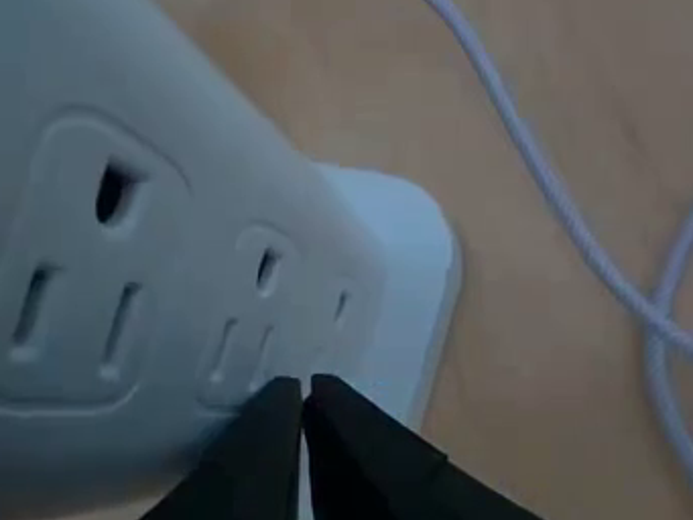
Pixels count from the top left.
**What's the depth of the spot at pixel (179, 393) in this frame?**
Maybe 9.1 centimetres.

**Taking depth into account, what's the distance between the spot at pixel (212, 384) and the spot at pixel (675, 291)?**
The distance is about 11.0 centimetres.

**What's the spatial distance between the spot at pixel (179, 393) and the spot at pixel (283, 277)?**
~3.0 centimetres

**What's the depth of the spot at pixel (106, 386) in this frame?**
7.7 centimetres.

